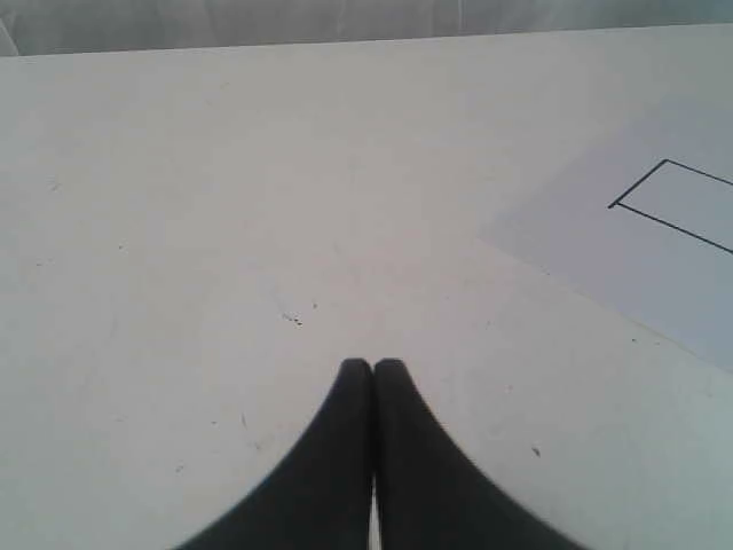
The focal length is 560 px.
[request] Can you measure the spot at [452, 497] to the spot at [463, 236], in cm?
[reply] Estimated: 30.4 cm.
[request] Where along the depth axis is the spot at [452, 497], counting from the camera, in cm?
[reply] Estimated at 7.0 cm.
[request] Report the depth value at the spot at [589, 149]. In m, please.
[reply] It's 0.453 m away.
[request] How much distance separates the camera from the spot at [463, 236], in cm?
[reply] Depth: 36.7 cm.
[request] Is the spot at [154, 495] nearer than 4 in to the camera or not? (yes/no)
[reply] No
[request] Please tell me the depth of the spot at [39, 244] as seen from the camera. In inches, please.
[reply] 14.8 in.
